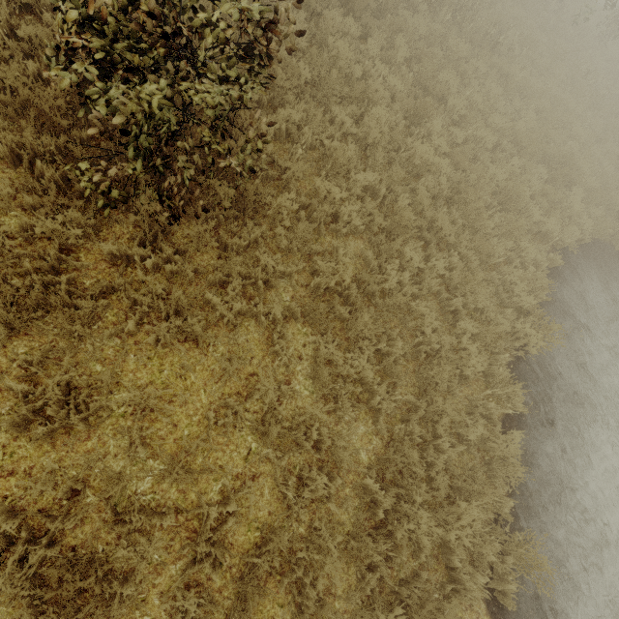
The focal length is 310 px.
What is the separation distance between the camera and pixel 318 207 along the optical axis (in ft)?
17.8

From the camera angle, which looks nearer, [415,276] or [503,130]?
[415,276]

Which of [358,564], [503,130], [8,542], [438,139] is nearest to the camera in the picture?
[8,542]

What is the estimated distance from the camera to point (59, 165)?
4.10 metres

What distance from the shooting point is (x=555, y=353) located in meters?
7.06

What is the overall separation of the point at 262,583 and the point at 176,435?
6.12ft

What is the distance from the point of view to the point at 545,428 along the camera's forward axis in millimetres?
6082

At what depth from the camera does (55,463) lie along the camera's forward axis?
2.98 meters

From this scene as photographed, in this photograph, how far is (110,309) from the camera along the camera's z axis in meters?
3.75

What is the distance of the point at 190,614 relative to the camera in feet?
9.55

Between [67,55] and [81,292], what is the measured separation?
232 cm

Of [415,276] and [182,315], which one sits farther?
[415,276]

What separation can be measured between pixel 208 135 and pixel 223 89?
2.48ft

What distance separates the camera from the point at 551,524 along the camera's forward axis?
17.5 feet

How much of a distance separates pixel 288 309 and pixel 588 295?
9.00m

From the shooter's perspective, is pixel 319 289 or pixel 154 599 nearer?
pixel 154 599

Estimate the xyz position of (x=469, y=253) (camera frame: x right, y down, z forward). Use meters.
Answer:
(3.28, -1.14, 6.34)

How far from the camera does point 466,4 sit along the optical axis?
1130cm

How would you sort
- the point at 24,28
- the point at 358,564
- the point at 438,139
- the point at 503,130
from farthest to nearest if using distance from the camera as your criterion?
the point at 503,130 > the point at 438,139 > the point at 24,28 > the point at 358,564

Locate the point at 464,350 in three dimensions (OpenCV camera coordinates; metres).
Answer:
(2.86, 0.76, 5.70)

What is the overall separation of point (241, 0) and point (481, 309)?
19.8 feet

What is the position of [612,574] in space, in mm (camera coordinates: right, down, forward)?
(5469, 4788, 5582)

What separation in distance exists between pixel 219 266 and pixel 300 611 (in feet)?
13.7
